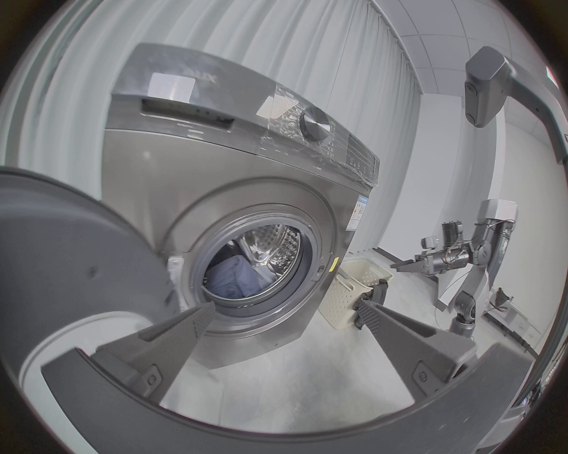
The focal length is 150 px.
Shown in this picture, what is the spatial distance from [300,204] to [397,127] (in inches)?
77.56

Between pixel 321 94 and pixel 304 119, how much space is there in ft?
2.920

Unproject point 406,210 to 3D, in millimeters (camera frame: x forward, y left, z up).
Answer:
(1934, -1859, 236)

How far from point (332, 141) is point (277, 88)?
14.2 cm

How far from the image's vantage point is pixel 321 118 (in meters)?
0.227

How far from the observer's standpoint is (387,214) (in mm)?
2032

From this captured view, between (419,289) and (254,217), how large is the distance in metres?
2.272

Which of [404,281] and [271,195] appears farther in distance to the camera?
[404,281]

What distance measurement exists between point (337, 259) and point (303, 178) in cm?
31.0

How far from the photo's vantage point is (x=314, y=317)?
0.825 metres

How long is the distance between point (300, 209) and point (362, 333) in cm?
92.9

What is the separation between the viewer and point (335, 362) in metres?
0.560

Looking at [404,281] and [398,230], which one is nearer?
[404,281]

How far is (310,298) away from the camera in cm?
49.9

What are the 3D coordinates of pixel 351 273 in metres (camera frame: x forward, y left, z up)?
(0.976, -0.460, -0.326)

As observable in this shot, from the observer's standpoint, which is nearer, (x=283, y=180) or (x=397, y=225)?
(x=283, y=180)

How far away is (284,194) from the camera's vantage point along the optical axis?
283mm

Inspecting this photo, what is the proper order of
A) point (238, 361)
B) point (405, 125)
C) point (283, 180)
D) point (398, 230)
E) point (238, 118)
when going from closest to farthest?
point (238, 118) < point (283, 180) < point (238, 361) < point (405, 125) < point (398, 230)

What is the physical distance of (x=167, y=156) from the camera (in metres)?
0.155

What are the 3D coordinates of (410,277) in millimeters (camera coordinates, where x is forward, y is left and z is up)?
(1732, -1804, -736)

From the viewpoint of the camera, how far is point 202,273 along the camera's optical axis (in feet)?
0.838

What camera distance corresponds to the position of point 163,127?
5.36 inches

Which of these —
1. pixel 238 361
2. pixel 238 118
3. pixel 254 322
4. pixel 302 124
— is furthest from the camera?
pixel 238 361
